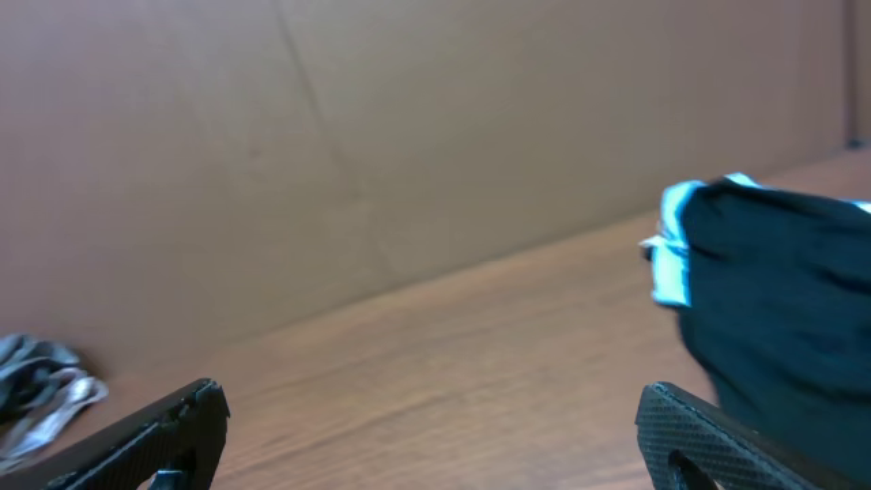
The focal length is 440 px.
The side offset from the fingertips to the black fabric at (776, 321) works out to 9.8 inches to the right.
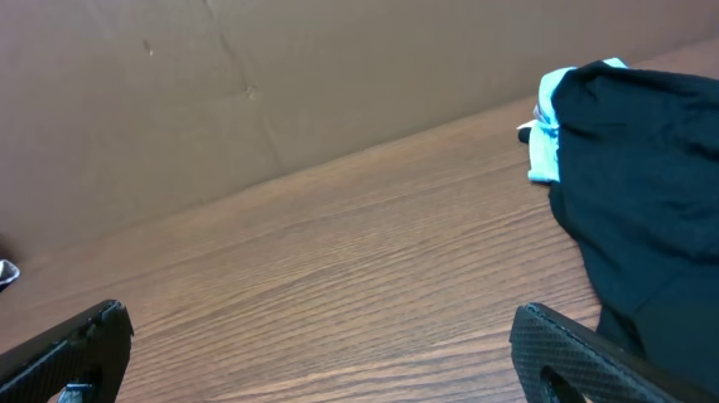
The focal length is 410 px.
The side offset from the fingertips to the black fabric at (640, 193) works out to 9.6 inches to the right.
